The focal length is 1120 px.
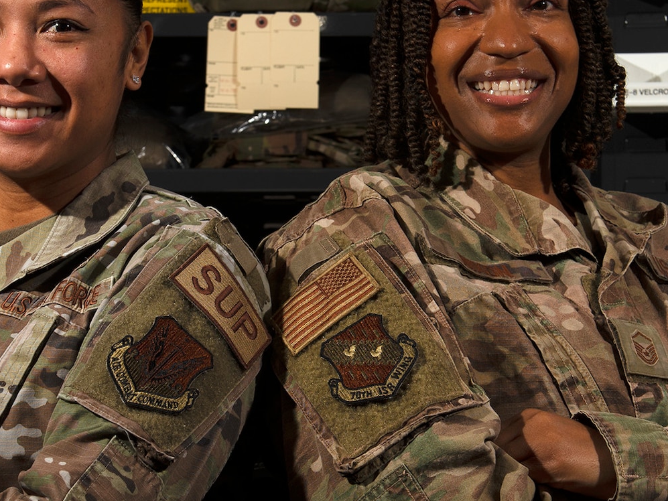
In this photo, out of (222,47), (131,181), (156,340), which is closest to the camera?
(156,340)

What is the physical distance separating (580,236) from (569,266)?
2.5 inches

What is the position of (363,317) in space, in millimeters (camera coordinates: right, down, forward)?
(40, 91, 1538)

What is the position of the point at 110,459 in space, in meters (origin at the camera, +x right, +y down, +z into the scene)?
(-0.27, 0.25, 1.31)

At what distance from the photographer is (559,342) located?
5.37 ft

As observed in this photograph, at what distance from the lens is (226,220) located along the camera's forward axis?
1.61m

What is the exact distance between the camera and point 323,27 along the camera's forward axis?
2.63 meters

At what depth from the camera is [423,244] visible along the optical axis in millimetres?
1681

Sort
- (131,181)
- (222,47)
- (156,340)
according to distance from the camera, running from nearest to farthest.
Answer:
1. (156,340)
2. (131,181)
3. (222,47)

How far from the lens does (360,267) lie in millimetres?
1585

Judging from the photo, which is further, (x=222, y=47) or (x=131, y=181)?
(x=222, y=47)

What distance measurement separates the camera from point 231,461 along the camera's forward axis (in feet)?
5.73

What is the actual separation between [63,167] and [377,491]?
652mm

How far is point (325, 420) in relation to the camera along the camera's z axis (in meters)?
1.48

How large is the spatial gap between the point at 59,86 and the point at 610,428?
87 centimetres

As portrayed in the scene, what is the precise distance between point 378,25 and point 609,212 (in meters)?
0.49

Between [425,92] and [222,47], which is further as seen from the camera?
[222,47]

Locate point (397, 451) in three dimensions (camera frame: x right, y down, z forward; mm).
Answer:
(81, 256, 1431)

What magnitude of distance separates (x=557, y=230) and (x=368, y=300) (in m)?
0.40

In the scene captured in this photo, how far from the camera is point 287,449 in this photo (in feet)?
5.05

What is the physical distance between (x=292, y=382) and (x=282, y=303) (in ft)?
0.46

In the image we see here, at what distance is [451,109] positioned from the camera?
1.79 meters

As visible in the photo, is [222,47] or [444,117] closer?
[444,117]
